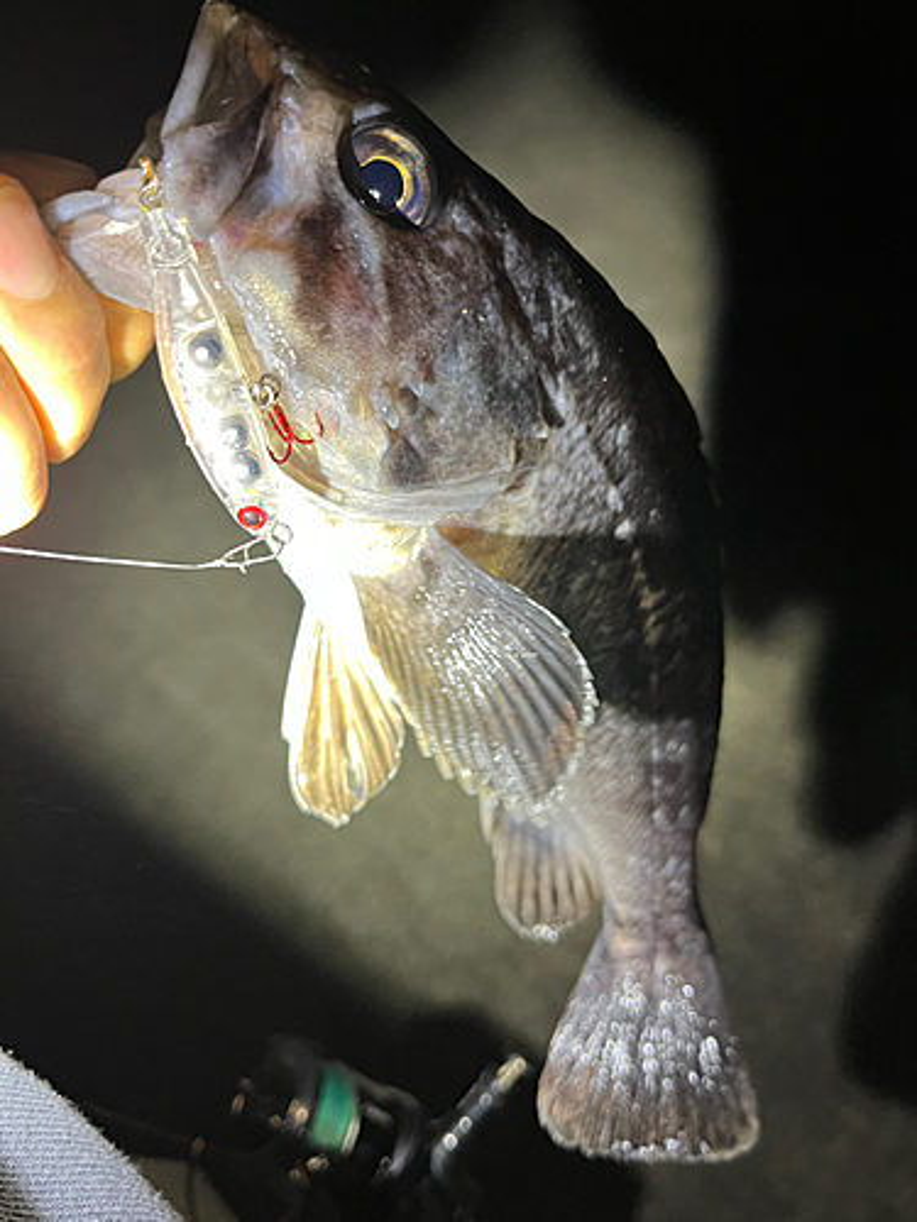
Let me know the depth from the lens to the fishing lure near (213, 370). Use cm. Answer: 12.1 centimeters
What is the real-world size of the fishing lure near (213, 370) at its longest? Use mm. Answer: 57 millimeters
